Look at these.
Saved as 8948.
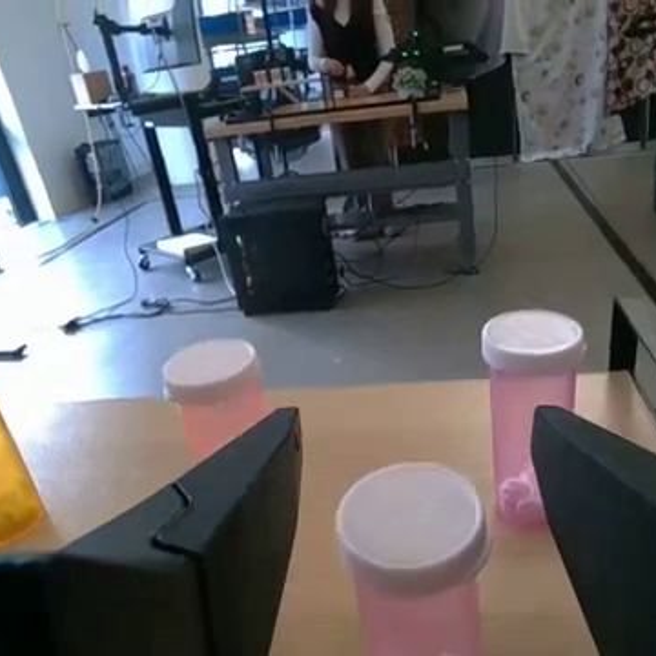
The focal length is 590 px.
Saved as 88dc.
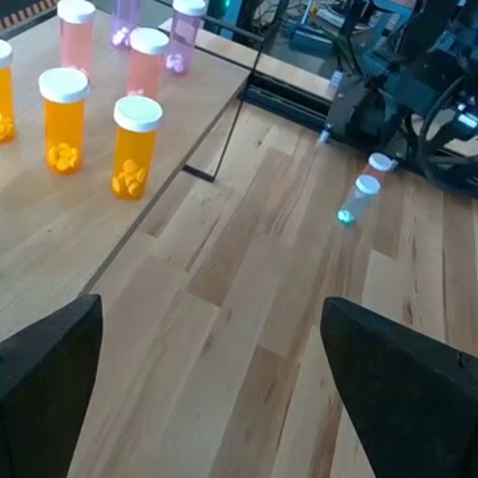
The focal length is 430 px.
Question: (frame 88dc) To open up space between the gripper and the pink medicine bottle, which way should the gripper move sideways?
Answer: right

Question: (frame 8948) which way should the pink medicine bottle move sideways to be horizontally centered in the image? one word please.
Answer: right

